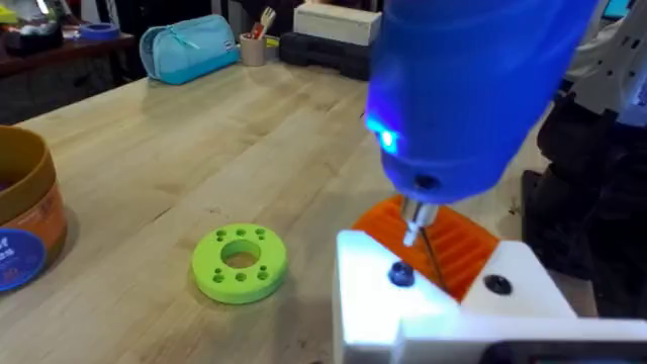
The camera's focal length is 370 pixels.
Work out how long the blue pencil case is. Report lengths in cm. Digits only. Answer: 19.8
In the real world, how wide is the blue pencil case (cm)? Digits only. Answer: 11.0
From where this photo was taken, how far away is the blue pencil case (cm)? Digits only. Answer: 70.6
